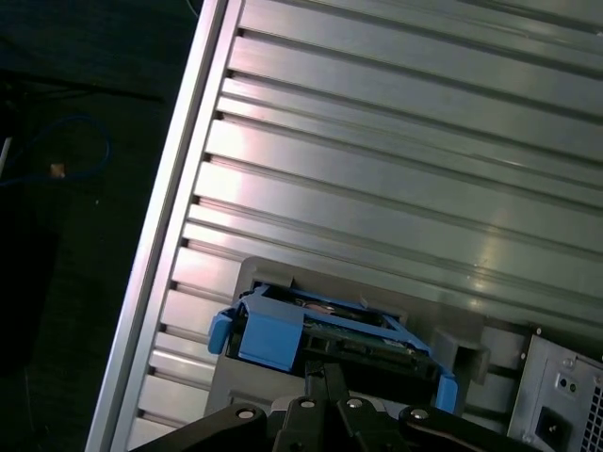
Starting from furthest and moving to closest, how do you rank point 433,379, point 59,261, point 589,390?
1. point 59,261
2. point 589,390
3. point 433,379

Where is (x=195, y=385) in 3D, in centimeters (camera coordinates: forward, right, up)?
(33.2, -9.5, -13.9)

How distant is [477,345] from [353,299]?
10.2 centimetres

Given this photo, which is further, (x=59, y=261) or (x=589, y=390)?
(x=59, y=261)

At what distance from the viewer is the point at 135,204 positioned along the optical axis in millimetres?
1145

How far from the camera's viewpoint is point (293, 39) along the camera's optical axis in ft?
1.105

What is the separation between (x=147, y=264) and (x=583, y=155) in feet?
1.321

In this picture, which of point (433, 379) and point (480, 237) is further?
point (480, 237)

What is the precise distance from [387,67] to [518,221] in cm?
18.1

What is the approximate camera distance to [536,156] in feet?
1.082

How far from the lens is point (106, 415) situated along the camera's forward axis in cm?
33.2

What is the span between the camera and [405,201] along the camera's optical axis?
0.332 metres

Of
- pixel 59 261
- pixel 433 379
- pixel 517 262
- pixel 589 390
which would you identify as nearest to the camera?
pixel 433 379

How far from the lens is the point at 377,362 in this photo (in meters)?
0.176

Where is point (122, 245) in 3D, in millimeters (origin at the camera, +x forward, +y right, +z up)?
(1142, -551, -45)

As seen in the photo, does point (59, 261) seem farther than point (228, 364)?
Yes

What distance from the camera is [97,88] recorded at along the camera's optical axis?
107.7 cm

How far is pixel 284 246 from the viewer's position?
1.093ft

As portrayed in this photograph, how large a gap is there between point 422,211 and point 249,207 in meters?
0.155

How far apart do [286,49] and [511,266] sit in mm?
280

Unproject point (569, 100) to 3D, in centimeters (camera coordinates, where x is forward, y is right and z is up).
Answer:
(32.9, 23.9, 11.7)

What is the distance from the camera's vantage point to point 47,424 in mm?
1134
